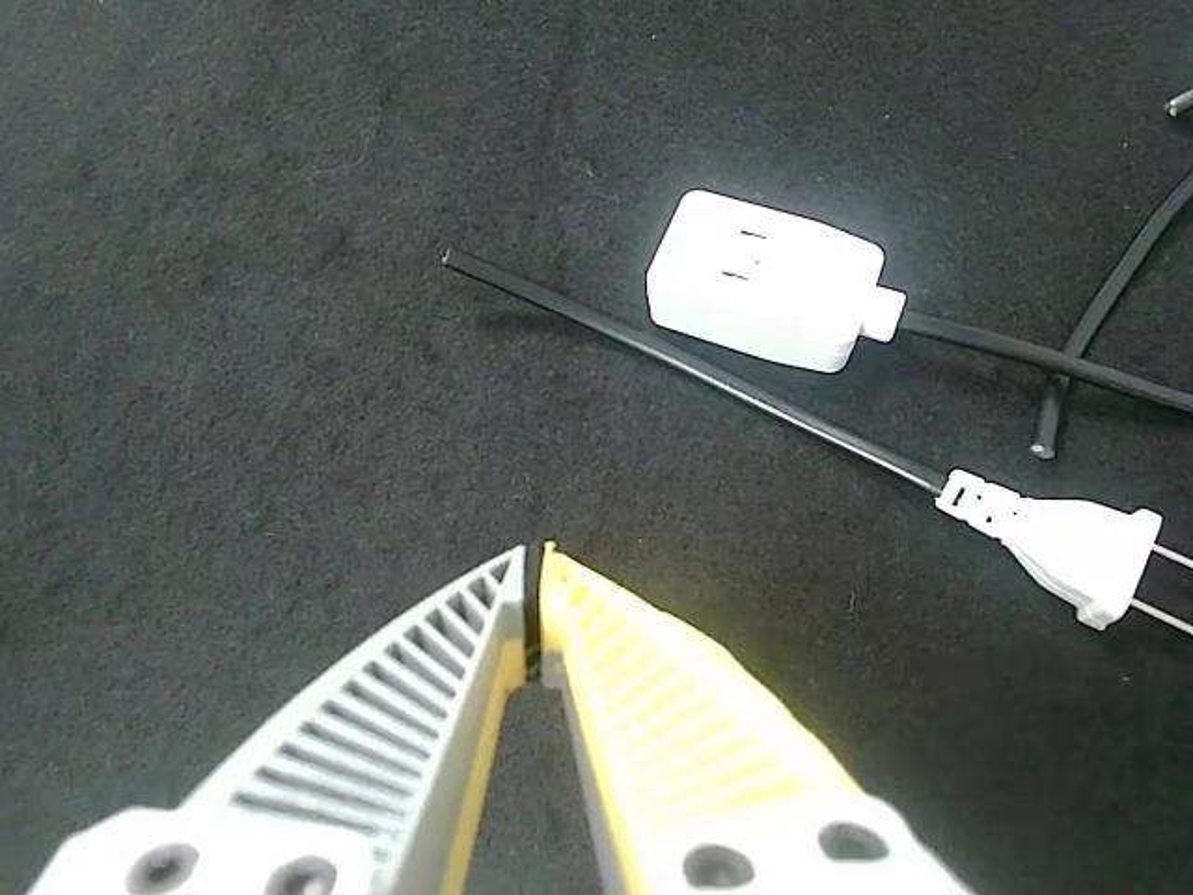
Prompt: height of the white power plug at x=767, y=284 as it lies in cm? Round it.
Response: 2 cm

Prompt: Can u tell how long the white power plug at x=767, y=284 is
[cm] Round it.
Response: 6 cm

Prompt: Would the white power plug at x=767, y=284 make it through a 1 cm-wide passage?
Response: No

